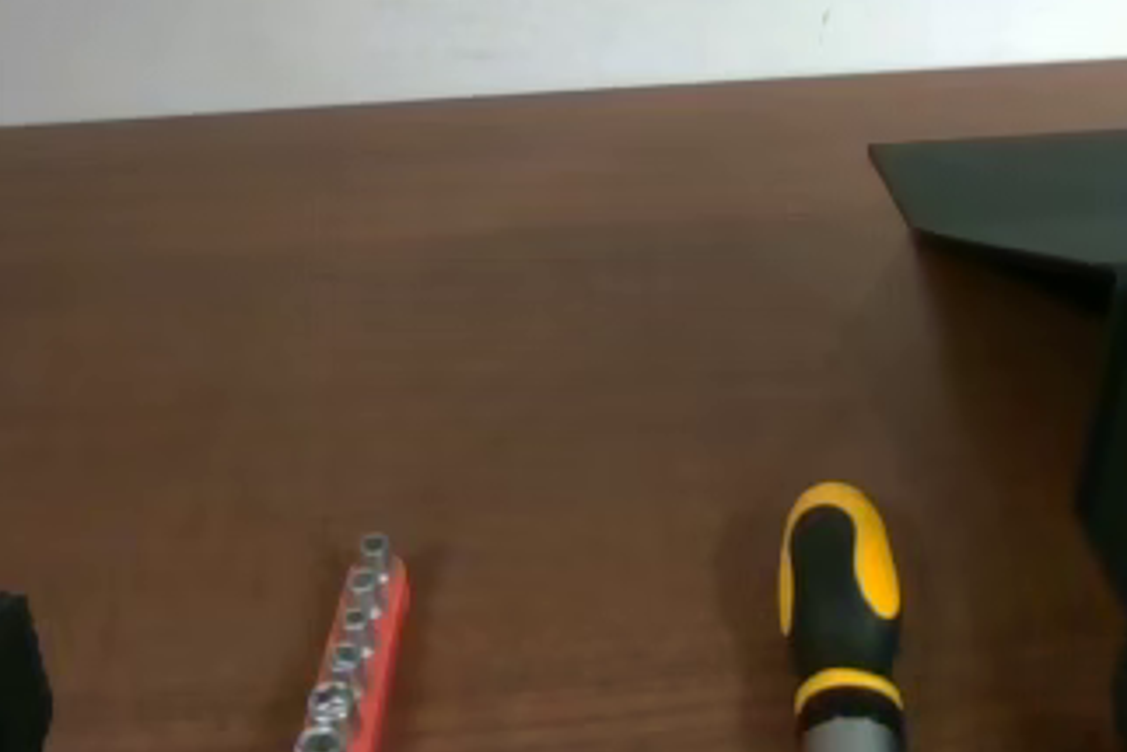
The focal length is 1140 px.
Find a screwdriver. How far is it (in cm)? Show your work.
Position in the image: (838, 561)
Edge pixels: (795, 678), (889, 675)
Apparent span = sqrt((889 - 795)**2 + (678 - 675)**2) = 94 px
True span ~ 2.2 cm
Depth = focal length * true span / apparent span = 1140 * 2.2 / 94 = 26.7 cm
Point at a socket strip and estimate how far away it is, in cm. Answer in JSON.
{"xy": [341, 743], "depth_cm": 25.8}
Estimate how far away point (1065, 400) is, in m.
0.384
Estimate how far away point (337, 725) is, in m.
0.261
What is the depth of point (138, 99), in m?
0.609
